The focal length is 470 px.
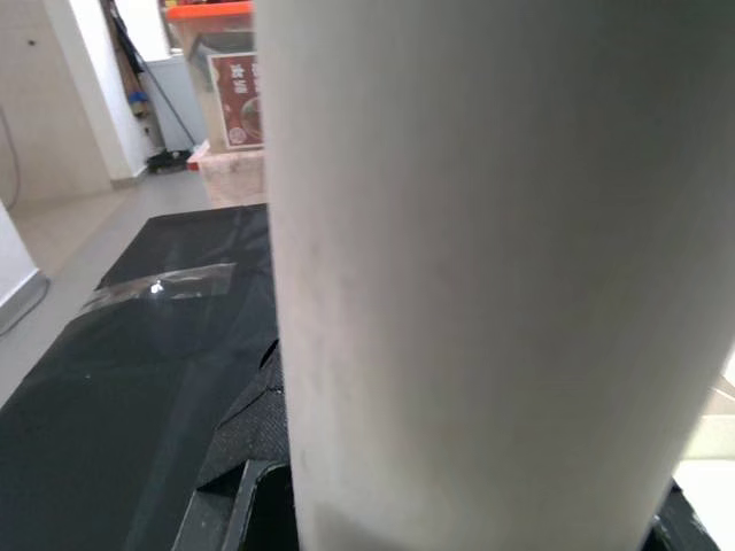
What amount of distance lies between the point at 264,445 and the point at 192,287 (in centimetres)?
48.1

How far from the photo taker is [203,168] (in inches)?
39.43

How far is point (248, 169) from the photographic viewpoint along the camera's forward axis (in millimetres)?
1016

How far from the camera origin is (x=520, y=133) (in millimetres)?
38

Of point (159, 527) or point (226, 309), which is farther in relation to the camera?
point (226, 309)

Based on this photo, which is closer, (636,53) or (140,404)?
(636,53)

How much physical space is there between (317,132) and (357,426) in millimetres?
33

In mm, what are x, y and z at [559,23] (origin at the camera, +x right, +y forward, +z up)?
(14, 35, 19)

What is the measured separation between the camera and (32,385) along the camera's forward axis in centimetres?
39.2

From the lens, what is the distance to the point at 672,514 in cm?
6.4

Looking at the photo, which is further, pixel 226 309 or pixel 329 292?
pixel 226 309

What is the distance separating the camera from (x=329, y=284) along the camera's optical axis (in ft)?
0.161

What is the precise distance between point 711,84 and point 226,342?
0.420 meters

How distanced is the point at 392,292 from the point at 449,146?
15 mm

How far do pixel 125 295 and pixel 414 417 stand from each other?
1.748 ft

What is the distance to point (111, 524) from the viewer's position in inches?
10.89

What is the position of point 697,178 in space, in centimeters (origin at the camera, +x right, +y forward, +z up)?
(2.8, 4.0, 0.8)

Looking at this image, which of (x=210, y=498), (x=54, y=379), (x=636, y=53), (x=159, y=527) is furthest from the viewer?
(x=54, y=379)

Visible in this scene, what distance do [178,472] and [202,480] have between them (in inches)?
11.06

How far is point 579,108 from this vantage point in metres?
0.037

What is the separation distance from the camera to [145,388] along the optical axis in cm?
37.6

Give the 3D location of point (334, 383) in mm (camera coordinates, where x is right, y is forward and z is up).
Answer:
(-4, 53, -13)

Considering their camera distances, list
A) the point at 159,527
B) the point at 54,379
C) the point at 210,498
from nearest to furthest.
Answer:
the point at 210,498 → the point at 159,527 → the point at 54,379
